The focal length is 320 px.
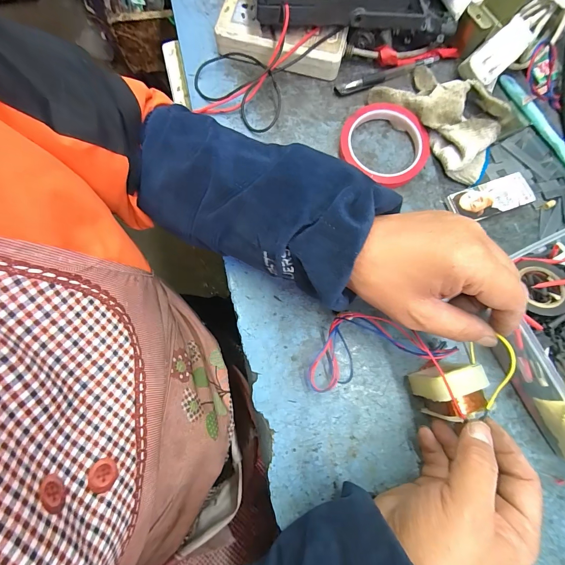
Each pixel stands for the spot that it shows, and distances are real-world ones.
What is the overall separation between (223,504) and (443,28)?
664mm

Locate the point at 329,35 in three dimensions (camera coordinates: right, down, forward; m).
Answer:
(0.053, -0.283, 0.367)

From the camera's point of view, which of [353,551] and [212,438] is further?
[212,438]

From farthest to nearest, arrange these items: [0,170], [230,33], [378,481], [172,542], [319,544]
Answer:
1. [230,33]
2. [172,542]
3. [378,481]
4. [319,544]
5. [0,170]

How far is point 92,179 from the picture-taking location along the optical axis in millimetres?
239

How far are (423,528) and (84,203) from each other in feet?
0.992

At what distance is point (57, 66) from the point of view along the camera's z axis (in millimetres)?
217

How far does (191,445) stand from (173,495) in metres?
0.043

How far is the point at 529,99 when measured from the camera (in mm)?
377

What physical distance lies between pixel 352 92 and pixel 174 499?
0.475m

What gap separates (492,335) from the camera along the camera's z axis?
0.767 ft

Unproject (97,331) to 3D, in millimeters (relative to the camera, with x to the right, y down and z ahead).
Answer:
(-114, 30, 196)

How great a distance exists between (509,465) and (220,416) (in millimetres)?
260

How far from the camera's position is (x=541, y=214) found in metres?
0.357

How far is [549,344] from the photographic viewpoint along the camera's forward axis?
0.289 meters

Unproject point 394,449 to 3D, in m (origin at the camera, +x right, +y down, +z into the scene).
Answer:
(0.104, 0.155, 0.297)

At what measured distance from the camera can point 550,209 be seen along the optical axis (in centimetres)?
35.7

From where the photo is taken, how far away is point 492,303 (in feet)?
0.678

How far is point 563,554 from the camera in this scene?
279mm

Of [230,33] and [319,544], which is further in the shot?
[230,33]

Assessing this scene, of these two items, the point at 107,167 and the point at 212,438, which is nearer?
the point at 107,167

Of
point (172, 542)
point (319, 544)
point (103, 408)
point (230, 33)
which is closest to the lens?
point (103, 408)

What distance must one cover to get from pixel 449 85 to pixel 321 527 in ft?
1.444
